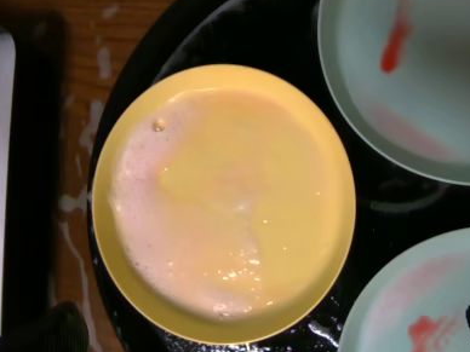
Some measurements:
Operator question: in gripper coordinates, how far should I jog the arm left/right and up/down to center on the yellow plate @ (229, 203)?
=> The gripper should go 2.8 cm to the left and 5.5 cm down.
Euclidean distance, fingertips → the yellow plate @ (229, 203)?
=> It measures 18.2 cm.
